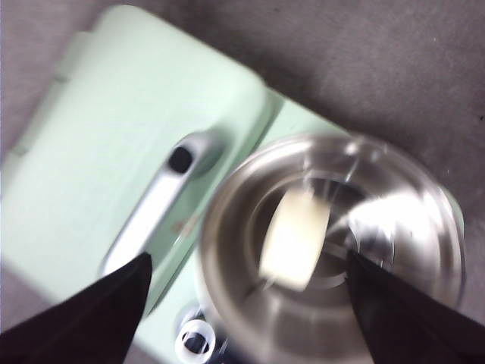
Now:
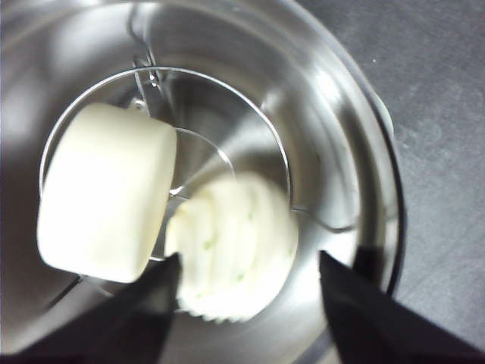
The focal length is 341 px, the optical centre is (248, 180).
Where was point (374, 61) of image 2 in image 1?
[448, 171]
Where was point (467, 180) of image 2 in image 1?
out of view
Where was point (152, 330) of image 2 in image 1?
on the gripper
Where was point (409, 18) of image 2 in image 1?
[473, 144]
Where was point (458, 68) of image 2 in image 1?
out of view
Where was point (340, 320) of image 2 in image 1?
on the gripper
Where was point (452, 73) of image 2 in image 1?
out of view
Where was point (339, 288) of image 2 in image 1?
on the gripper
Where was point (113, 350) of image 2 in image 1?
on the gripper
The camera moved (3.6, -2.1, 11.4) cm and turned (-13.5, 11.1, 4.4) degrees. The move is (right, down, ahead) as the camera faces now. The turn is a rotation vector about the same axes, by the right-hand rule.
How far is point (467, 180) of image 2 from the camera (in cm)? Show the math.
In image 1: out of view, so can't triangulate
Depth by eye ~ 24.3 cm
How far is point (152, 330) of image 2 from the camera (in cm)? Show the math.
In image 1: it moves with the camera, so can't triangulate
Depth by eye ~ 9.6 cm
